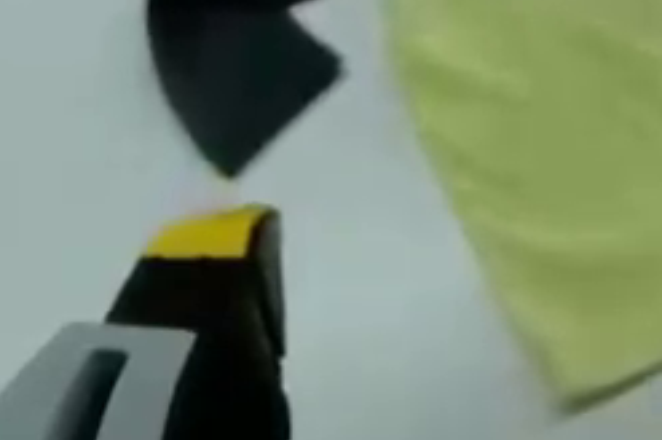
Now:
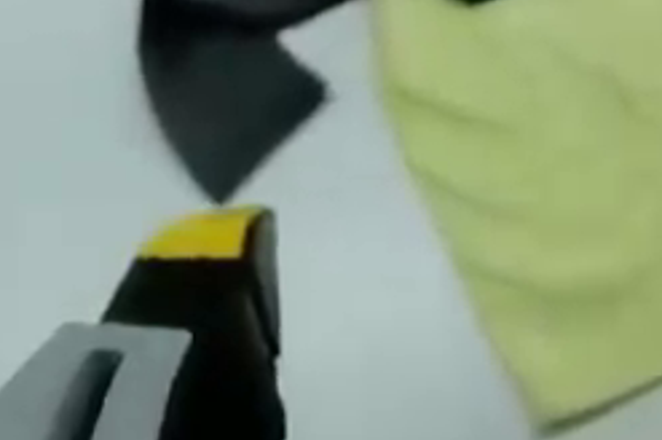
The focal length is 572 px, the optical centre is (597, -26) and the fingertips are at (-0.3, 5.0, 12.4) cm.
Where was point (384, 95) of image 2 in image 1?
[398, 70]
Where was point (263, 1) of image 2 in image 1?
out of view
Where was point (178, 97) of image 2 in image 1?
[187, 71]
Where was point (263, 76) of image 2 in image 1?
[276, 50]
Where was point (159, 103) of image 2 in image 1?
[167, 76]
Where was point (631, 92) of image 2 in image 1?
[642, 73]
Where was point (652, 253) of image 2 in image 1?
out of view
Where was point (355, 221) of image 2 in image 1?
[368, 196]
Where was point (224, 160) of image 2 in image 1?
[235, 135]
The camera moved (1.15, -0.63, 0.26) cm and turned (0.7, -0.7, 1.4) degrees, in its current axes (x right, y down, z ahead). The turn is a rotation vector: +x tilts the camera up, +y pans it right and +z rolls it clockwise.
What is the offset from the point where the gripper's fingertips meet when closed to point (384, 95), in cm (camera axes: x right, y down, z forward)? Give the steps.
In image 1: (398, 70)
Lens distortion: too large to triangulate
Depth ≈ 26.6 cm
Right of the camera ≈ -10.6 cm
Down from the camera ≈ 6.0 cm
Offset = (right, down, depth) - fingertips = (-10.6, 6.0, 26.6) - (-0.3, 5.0, 12.4) = (-10.3, 1.0, 14.2) cm
Between the fingers? no
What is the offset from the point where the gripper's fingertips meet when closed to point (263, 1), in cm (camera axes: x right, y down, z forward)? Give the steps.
In image 1: out of view, so can't triangulate
Depth ≈ 29.5 cm
Right of the camera ≈ -19.7 cm
Down from the camera ≈ 1.6 cm
Offset = (right, down, depth) - fingertips = (-19.7, 1.6, 29.5) - (-0.3, 5.0, 12.4) = (-19.4, -3.4, 17.1) cm
Between the fingers? no
